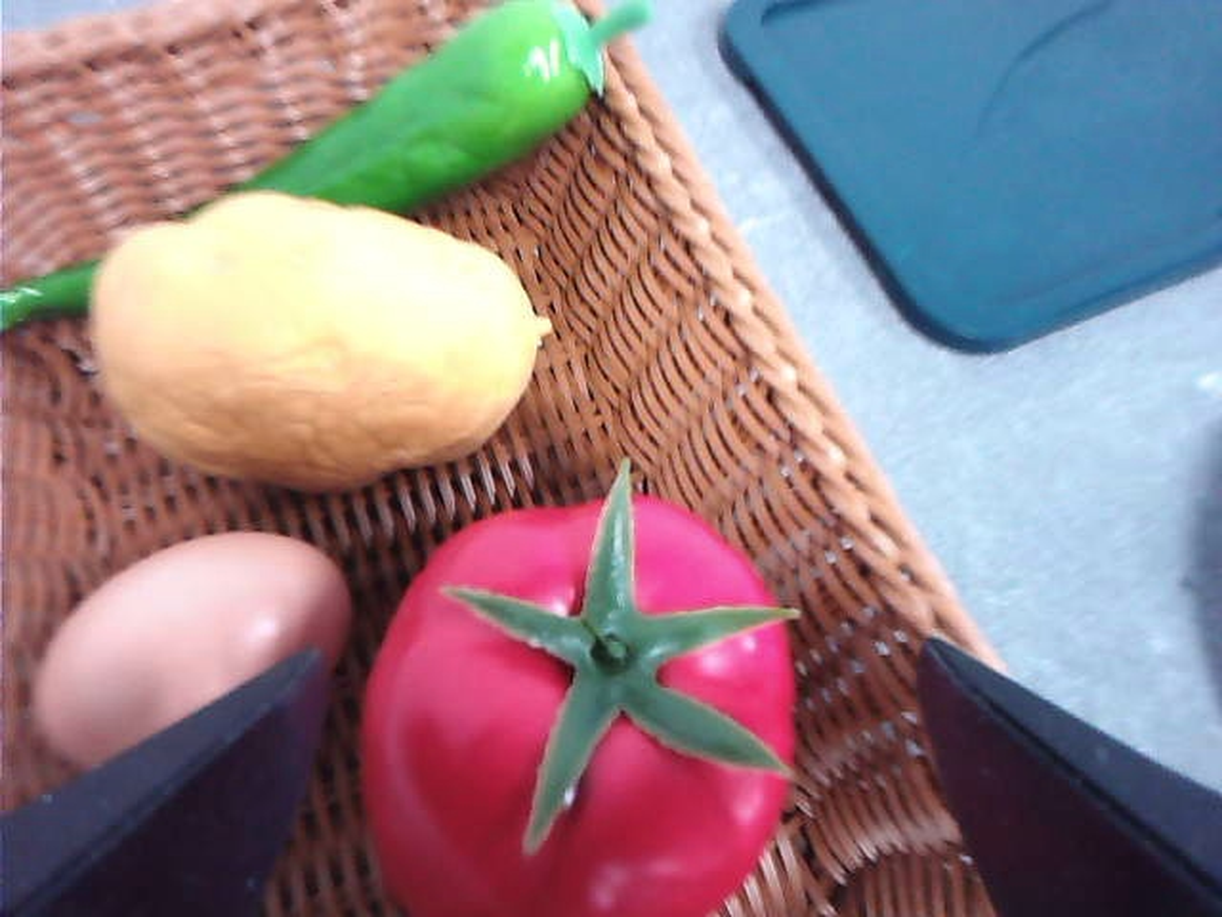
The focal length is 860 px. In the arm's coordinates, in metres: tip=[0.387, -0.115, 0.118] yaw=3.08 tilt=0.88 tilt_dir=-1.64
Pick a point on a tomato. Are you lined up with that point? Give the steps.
Tomato: at (583, 709)
Where the gripper would land, going straight down: (631, 695)
Error right in the picture ≈ -0.007 m
Error up in the picture ≈ -0.002 m
Picture right, in the arm's axes = (cos(yaw), sin(yaw)) = (cos(3.08), sin(3.08)) = (-0.998, 0.062)
Picture up, in the arm's axes = (-sin(yaw), cos(yaw)) = (-0.062, -0.998)
Move = error right × picture right + error up × picture up = -0.007 × (-0.998, 0.062) + (-0.002) × (-0.062, -0.998) = (0.007, 0.002) m
Goal = tip + move = (0.387, -0.115) + (0.007, 0.002) = (0.394, -0.113) m
Length of the move = √(0.007² + 0.002²) = 0.007 m
Lined up (within 0.02 m)? 0.007 < 0.02, so yes
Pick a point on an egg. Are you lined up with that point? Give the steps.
Egg: at (182, 631)
Where the gripper would land, going straight down: (631, 695)
Error right in the picture ≈ -0.085 m
Error up in the picture ≈ 0.020 m
Picture right, in the arm's axes = (cos(yaw), sin(yaw)) = (cos(3.08), sin(3.08)) = (-0.998, 0.062)
Picture up, in the arm's axes = (-sin(yaw), cos(yaw)) = (-0.062, -0.998)
Move = error right × picture right + error up × picture up = -0.085 × (-0.998, 0.062) + 0.020 × (-0.062, -0.998) = (0.084, -0.025) m
Goal = tip + move = (0.387, -0.115) + (0.084, -0.025) = (0.471, -0.140) m
Length of the move = √(0.084² + (-0.025)²) = 0.088 m
Lined up (within 0.02 m)? 0.088 ≥ 0.02, so no
